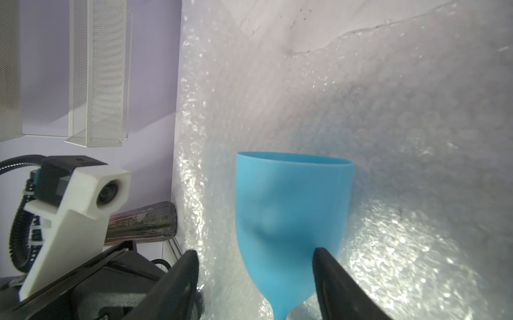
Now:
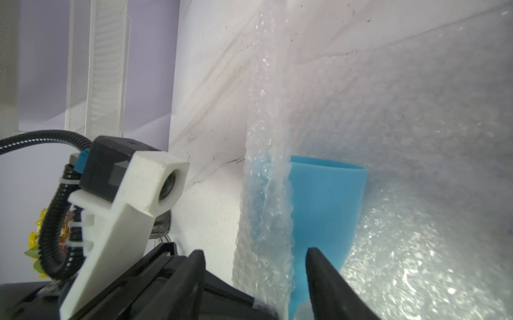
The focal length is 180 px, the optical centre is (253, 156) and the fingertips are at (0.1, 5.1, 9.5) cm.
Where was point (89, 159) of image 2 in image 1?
[40, 176]
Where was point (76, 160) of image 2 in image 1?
[35, 175]
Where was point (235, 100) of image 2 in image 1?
[238, 95]
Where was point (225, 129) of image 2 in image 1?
[228, 126]
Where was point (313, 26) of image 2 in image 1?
out of view
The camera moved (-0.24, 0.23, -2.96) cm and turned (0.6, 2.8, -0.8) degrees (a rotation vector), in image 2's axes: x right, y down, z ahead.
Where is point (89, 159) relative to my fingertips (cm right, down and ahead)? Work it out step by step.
In image 1: (40, 176)
Lens distortion: small
Without the rotation = (40, 176) rotated by (-0.6, -2.8, 0.8) degrees = (17, 176)
Parallax in x = 17 − 89 = -72 px
Pixels from centre = 17 − 253 = -236 px
Depth = (focal length × move right − pixels from centre × move ahead) / parallax = (180 × (-0.24) − (-236) × (-2.96)) / (-72) = (-43.2 − 698.56) / (-72) = -741.76 / (-72) = 10.3 cm
Right of the camera = (x − centre x) × depth / focal length = (89 − 253) × 10.3 / 180 = -9.4 cm
Down from the camera = (y − centre y) × depth / focal length = (159 − 156) × 10.3 / 180 = 0.2 cm
From the fingertips = (right, down, depth) − fingertips = (-9.4, 0.2, 10.3) − (0.1, 5.1, 9.5) = (-9.5, -4.9, 0.8) cm
Is that point where the fingertips would close? no
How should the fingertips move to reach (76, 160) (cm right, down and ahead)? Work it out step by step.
In image 1: (35, 175)
Lens distortion: small
Without the rotation = (35, 175) rotated by (-0.6, -2.8, 0.8) degrees = (11, 175)
Parallax in x = 11 − 76 = -65 px
Pixels from centre = 11 − 253 = -242 px
Depth = (focal length × move right − pixels from centre × move ahead) / parallax = (180 × (-0.24) − (-242) × (-2.96)) / (-65) = (-43.2 − 716.32) / (-65) = -759.52 / (-65) = 11.7 cm
Right of the camera = (x − centre x) × depth / focal length = (76 − 253) × 11.7 / 180 = -11.5 cm
Down from the camera = (y − centre y) × depth / focal length = (160 − 156) × 11.7 / 180 = 0.3 cm
From the fingertips = (right, down, depth) − fingertips = (-11.5, 0.3, 11.7) − (0.1, 5.1, 9.5) = (-11.6, -4.8, 2.2) cm
Is that point where the fingertips would close? no
